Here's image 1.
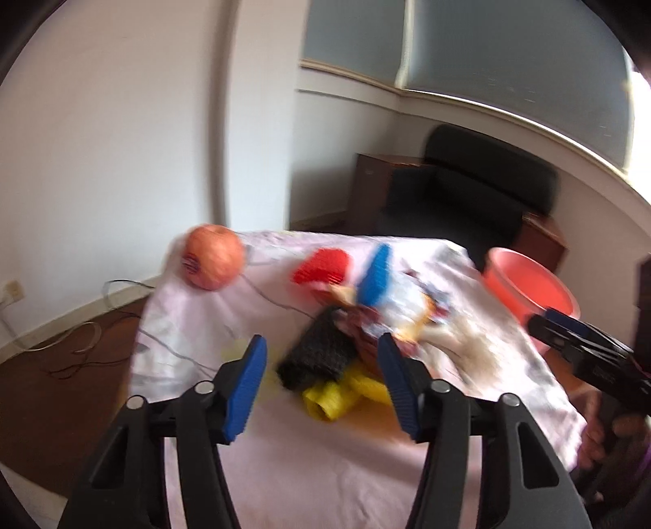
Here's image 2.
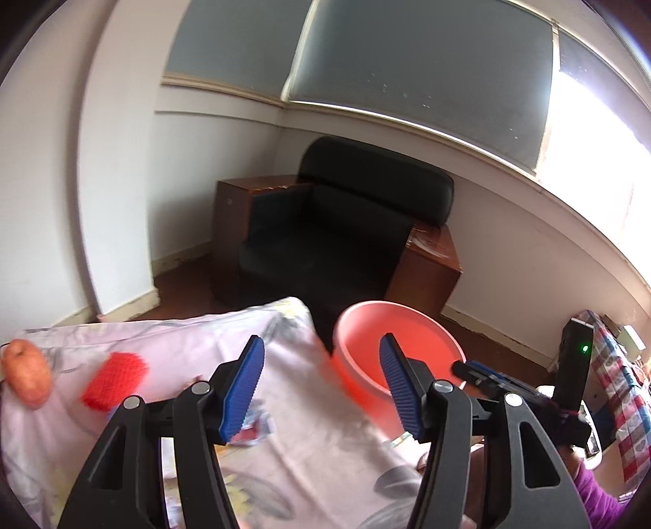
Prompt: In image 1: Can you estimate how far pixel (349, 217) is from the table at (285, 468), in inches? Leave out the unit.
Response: 43

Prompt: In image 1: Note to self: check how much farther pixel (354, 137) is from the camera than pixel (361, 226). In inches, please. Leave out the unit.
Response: 10

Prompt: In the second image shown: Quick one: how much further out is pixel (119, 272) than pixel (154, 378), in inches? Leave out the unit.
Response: 19

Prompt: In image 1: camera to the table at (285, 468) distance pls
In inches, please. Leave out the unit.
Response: 6

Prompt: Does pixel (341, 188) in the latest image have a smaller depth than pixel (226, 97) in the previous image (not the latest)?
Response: no

